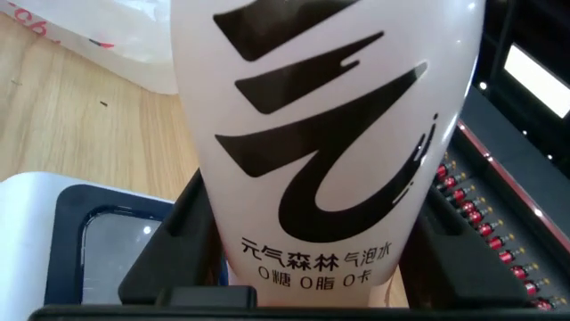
Prompt: Find the distance between point (354,173) and the camera. Measure in centimeters.
Response: 6.0 centimetres

Prompt: Tell me how far into the scene point (345,180) sits, measured from the camera. Measure in centimeters.
Response: 6.1 centimetres

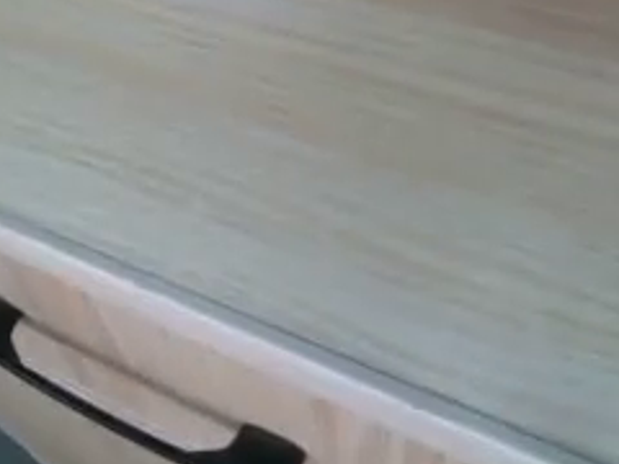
Prompt: Find the distance between point (256,192) and the camera. Measure in centimeters.
Response: 21.2 centimetres

Prompt: Tell me how far into the scene point (163,228) sits, measured from the camera. Measure in centimeters.
Response: 21.0 centimetres

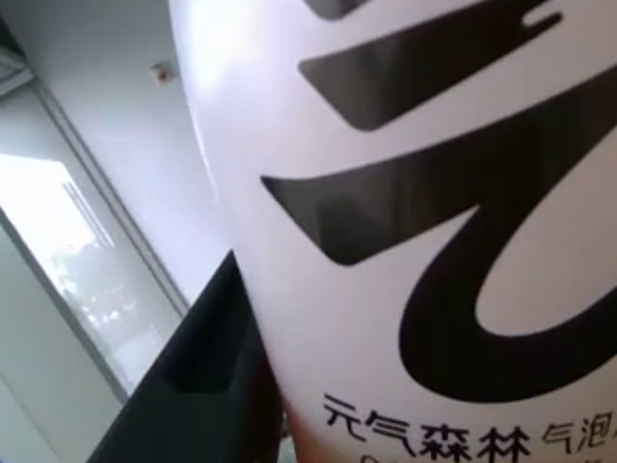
Prompt: Find the distance between point (346,441) and the camera. Measure in centimeters.
Response: 7.8 centimetres

Prompt: Tell me how far into the scene point (450,397) sits, measured from the camera. Measure in centimeters.
Response: 6.8 centimetres

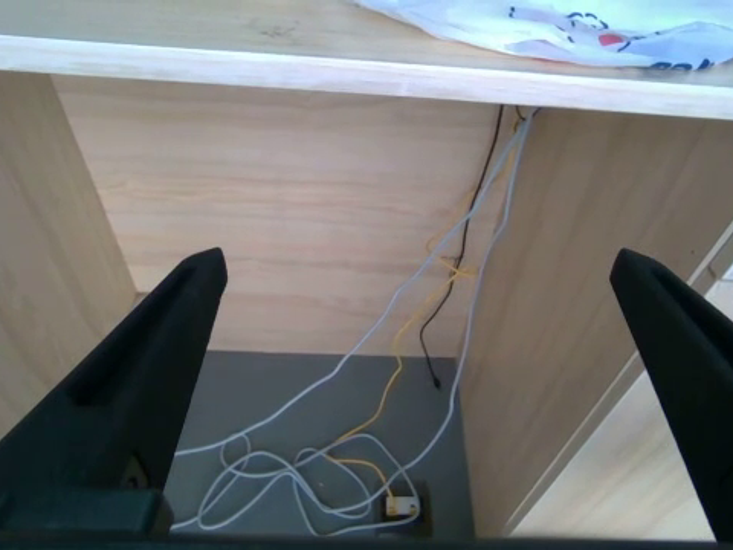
Prompt: Find the distance between point (701,61) and the camera. Measure in centimeters.
Response: 27.6 centimetres

Prompt: Tell me how far into the scene point (691,54) sits, measured from the camera. Measure in centimeters.
Response: 27.2 centimetres

